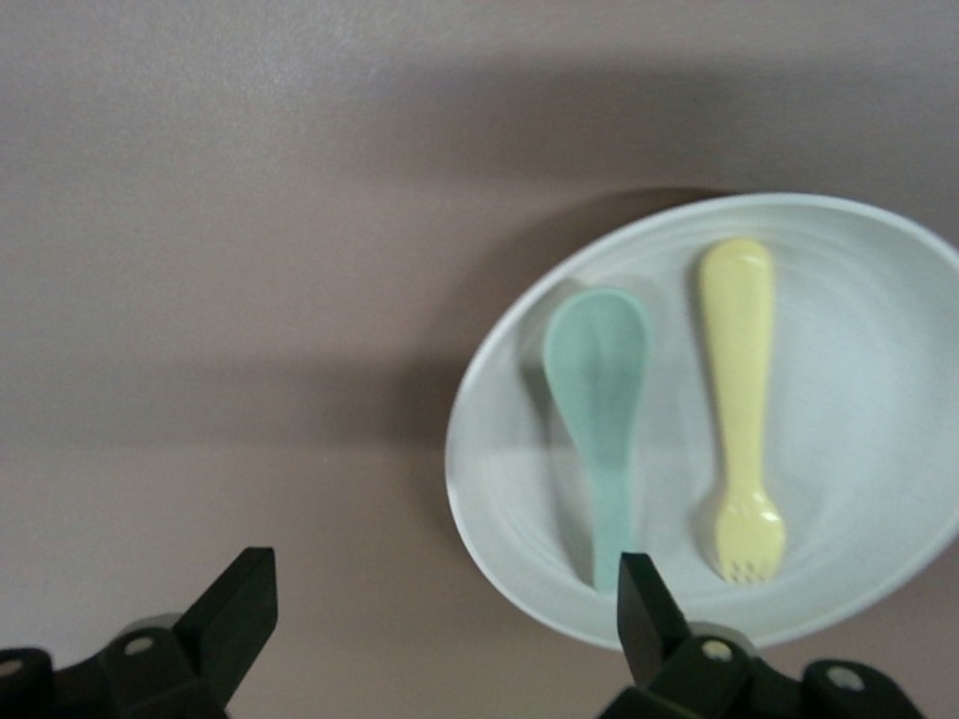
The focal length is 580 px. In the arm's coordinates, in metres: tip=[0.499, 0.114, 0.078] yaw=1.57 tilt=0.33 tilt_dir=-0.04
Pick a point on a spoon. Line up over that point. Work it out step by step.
Spoon: pixel (597, 333)
Going straight down, the gripper lands at: (457, 466)
Gap right in the picture: about 0.050 m
Gap up in the picture: about 0.051 m
Picture right, in the arm's axes = (cos(yaw), sin(yaw)) = (cos(1.57), sin(1.57)) = (0.001, 1.000)
Picture up, in the arm's axes = (-sin(yaw), cos(yaw)) = (-1.000, 0.001)
Move = gap right * picture right + gap up * picture up = 0.050 * (0.001, 1.000) + 0.051 * (-1.000, 0.001) = (-0.051, 0.050) m
New position = tip + move = (0.499, 0.114) + (-0.051, 0.050) = (0.448, 0.164) m
Length of the move = sqrt((-0.051)^2 + 0.050^2) = 0.071 m
Lined up before moving (within 0.02 m)? 0.071 >= 0.02, so no
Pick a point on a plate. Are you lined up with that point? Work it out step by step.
Plate: pixel (863, 375)
Going straight down, the gripper lands at: (457, 466)
Gap right in the picture: about 0.154 m
Gap up in the picture: about 0.028 m
Picture right, in the arm's axes = (cos(yaw), sin(yaw)) = (cos(1.57), sin(1.57)) = (0.001, 1.000)
Picture up, in the arm's axes = (-sin(yaw), cos(yaw)) = (-1.000, 0.001)
Move = gap right * picture right + gap up * picture up = 0.154 * (0.001, 1.000) + 0.028 * (-1.000, 0.001) = (-0.028, 0.154) m
New position = tip + move = (0.499, 0.114) + (-0.028, 0.154) = (0.471, 0.268) m
Length of the move = sqrt((-0.028)^2 + 0.154^2) = 0.157 m
Lined up (within 0.02 m)? 0.157 >= 0.02, so no
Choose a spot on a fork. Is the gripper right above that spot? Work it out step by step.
Fork: pixel (737, 265)
Going straight down, the gripper lands at: (457, 466)
Gap right in the picture: about 0.098 m
Gap up in the picture: about 0.073 m
Picture right, in the arm's axes = (cos(yaw), sin(yaw)) = (cos(1.57), sin(1.57)) = (0.001, 1.000)
Picture up, in the arm's axes = (-sin(yaw), cos(yaw)) = (-1.000, 0.001)
Move = gap right * picture right + gap up * picture up = 0.098 * (0.001, 1.000) + 0.073 * (-1.000, 0.001) = (-0.073, 0.098) m
New position = tip + move = (0.499, 0.114) + (-0.073, 0.098) = (0.426, 0.212) m
Length of the move = sqrt((-0.073)^2 + 0.098^2) = 0.122 m
Lined up (within 0.02 m)? 0.122 >= 0.02, so no
